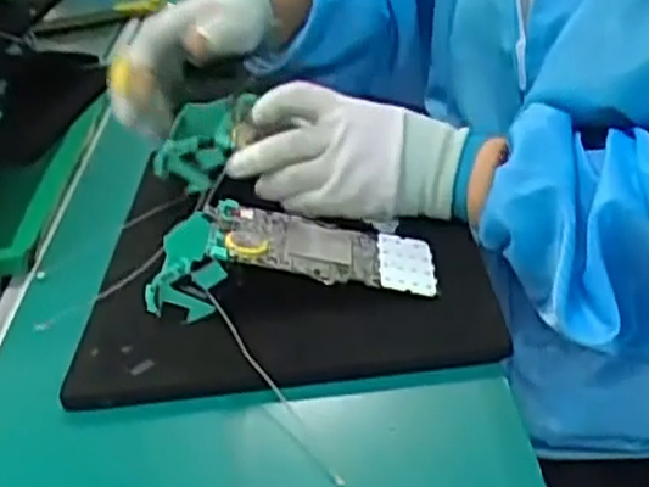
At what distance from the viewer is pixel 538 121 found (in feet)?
1.777

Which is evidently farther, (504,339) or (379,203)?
(379,203)

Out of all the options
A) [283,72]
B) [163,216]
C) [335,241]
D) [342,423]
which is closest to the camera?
[342,423]

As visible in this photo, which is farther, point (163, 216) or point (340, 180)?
point (163, 216)

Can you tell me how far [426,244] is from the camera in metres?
0.556

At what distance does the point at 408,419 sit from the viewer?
1.558 feet

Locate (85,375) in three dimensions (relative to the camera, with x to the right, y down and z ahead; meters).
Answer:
(-0.136, 0.075, 0.499)

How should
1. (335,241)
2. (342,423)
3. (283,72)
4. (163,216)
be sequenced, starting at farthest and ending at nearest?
1. (283,72)
2. (163,216)
3. (335,241)
4. (342,423)

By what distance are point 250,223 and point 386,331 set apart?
11.2 cm

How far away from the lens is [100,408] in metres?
0.476

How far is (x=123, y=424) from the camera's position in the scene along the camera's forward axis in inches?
18.70

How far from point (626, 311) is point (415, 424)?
0.539ft

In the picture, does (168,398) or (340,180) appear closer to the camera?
(168,398)

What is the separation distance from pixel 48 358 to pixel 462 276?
25.4cm

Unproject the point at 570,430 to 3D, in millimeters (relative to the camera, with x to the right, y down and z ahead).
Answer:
(169, 129, 607)

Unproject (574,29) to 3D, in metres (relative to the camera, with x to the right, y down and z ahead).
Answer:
(0.159, -0.136, 0.560)

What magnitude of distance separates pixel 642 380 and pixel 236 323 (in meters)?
0.267

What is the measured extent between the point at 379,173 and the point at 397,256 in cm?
5.6

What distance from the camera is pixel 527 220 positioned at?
0.509m

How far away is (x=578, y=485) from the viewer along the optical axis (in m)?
0.598

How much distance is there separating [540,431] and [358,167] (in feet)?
0.769

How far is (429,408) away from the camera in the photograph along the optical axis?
471 millimetres

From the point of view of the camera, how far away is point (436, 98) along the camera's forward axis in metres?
0.747
